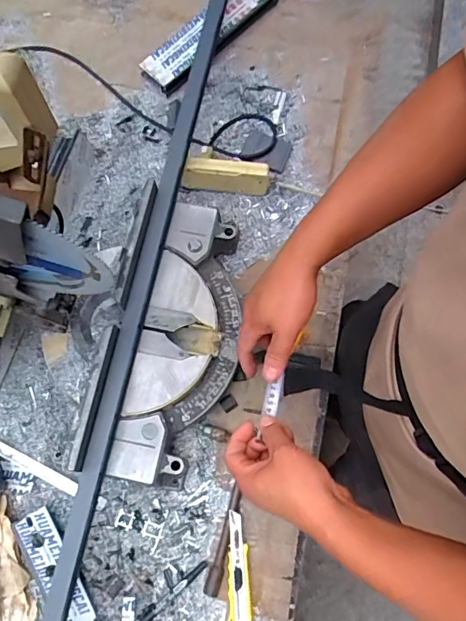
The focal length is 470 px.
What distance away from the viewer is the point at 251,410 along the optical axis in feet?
2.599

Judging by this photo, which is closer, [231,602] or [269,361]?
[269,361]

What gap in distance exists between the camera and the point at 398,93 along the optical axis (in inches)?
76.30

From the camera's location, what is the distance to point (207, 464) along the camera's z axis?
765 millimetres

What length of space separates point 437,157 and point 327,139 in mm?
527

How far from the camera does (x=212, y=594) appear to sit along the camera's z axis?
27.35 inches

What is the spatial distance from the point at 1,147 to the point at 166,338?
37.8 cm

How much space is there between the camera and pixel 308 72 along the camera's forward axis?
3.370 ft

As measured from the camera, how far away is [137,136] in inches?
37.57

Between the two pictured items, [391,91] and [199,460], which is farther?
[391,91]

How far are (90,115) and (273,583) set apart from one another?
939 millimetres

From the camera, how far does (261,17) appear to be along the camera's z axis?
106.3cm

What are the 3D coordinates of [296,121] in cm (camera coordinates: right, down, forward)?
(12.7, -38.0, 98.5)

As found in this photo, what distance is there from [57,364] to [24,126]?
41.3 centimetres

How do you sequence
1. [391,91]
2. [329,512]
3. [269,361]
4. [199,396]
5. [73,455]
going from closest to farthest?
1. [329,512]
2. [269,361]
3. [73,455]
4. [199,396]
5. [391,91]

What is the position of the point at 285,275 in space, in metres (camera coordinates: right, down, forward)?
(0.057, -0.036, 0.519)

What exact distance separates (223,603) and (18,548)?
1.118 feet

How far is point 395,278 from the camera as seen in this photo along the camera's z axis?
167.4 cm

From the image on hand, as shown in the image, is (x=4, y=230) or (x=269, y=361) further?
(x=269, y=361)

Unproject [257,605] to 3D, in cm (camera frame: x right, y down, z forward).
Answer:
(3.8, 46.1, 69.9)

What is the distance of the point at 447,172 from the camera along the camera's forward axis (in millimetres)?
494

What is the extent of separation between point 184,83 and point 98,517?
84.3 cm

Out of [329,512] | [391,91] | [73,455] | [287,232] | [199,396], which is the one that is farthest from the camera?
[391,91]
